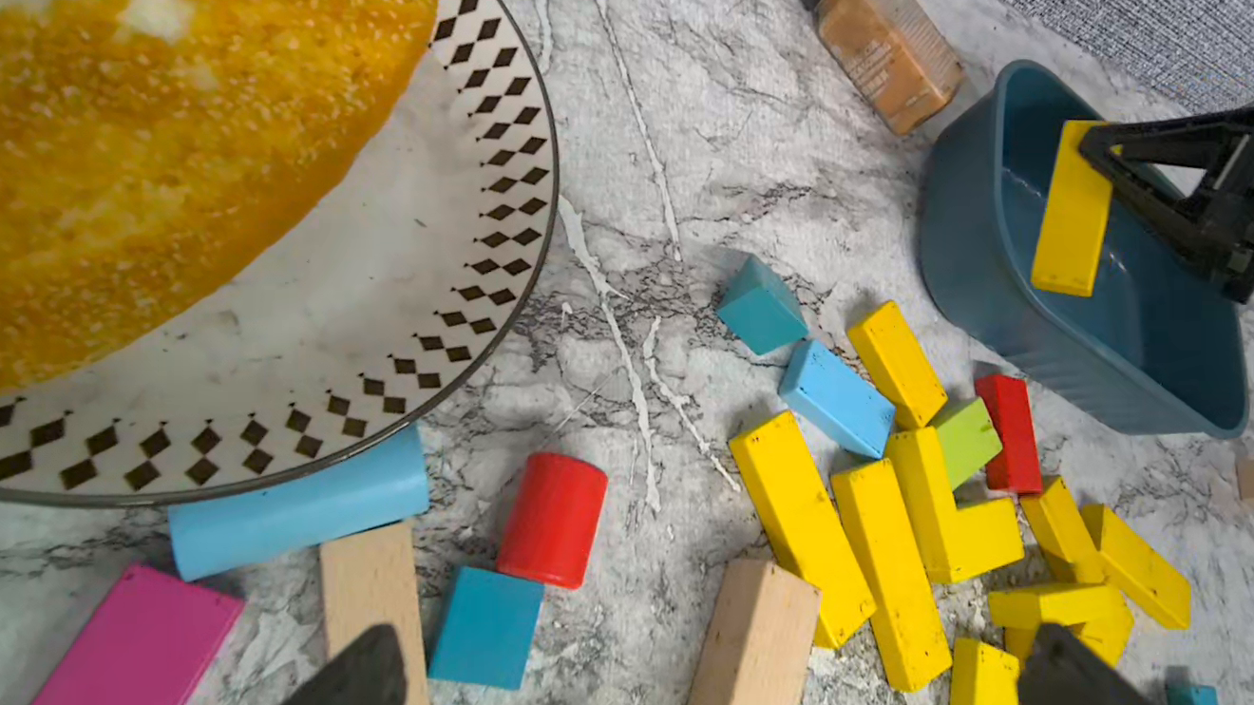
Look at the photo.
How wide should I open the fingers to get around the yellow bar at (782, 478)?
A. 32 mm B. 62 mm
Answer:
A
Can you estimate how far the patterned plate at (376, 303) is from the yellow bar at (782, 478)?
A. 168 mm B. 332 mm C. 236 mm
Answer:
A
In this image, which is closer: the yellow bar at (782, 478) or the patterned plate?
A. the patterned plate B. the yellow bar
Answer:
A
